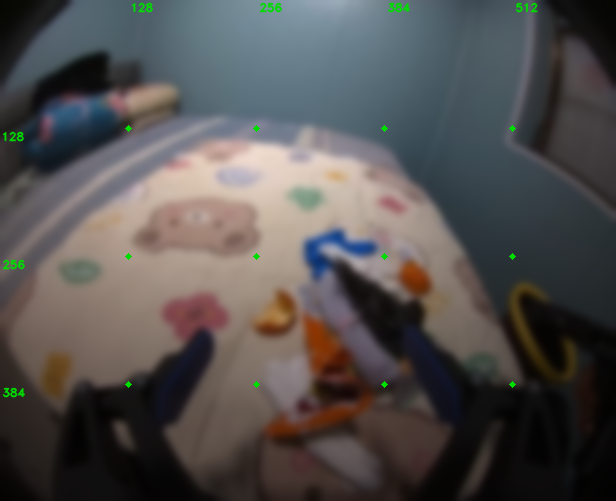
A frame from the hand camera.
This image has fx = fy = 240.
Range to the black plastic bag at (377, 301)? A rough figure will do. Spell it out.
nine inches
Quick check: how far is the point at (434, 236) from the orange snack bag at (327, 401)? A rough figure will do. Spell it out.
eighteen inches
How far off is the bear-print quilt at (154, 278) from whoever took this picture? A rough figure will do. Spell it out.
eleven inches
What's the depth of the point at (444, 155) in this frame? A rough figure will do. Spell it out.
fifty-one inches
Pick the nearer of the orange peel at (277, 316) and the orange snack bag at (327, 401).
the orange snack bag
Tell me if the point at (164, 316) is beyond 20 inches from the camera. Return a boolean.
false
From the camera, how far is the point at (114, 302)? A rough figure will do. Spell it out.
nine inches
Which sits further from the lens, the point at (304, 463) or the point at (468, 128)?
the point at (468, 128)
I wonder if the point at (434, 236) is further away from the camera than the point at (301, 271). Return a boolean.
true
